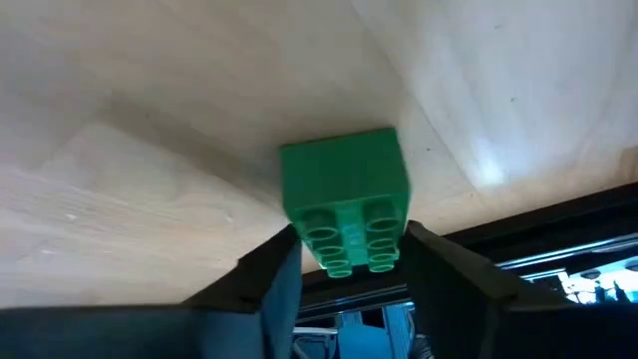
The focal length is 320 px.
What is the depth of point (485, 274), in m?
0.070
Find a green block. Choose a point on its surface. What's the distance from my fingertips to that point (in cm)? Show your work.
Where the fingertips would meet: pixel (351, 236), depth ≈ 10.9 cm
Green block: pixel (344, 174), depth ≈ 8.3 cm
Ahead = object depth - fingertip depth = 8.3 - 10.9 = -2.6 cm
Right of the fingertips ≈ -0.4 cm
Down from the fingertips ≈ -2.0 cm
Total distance = sqrt(ahead^2 + right^2 + down^2) = sqrt((-2.6)^2 + (-0.4)^2 + (-2.0)^2) = 3.3 cm
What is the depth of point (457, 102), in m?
0.076
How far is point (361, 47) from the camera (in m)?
0.061
